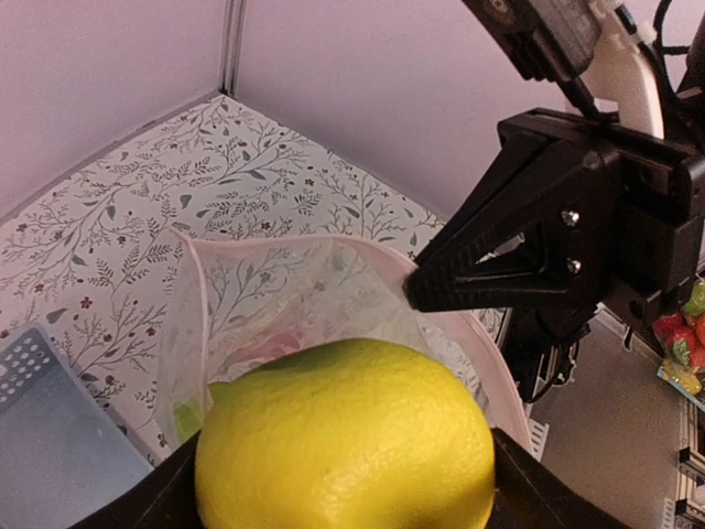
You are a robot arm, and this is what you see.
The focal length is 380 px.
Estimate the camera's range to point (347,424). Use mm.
around 63 mm
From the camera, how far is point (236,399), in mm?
around 72 mm
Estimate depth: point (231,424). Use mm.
around 67 mm
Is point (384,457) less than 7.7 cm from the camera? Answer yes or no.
yes
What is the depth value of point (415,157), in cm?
around 67.2 cm
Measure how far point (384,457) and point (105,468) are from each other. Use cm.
around 39.2 cm
